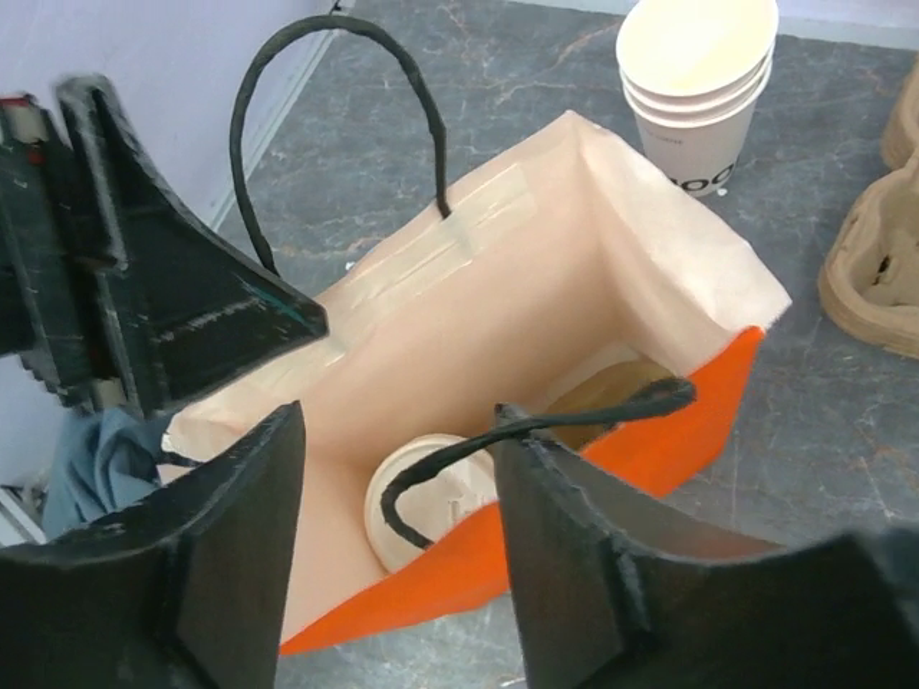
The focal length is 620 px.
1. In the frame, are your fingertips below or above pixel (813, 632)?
Above.
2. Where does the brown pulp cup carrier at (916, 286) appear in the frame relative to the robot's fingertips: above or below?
Above.
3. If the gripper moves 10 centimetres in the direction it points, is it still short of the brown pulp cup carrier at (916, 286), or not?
Yes.
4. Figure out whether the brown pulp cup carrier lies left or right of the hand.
right
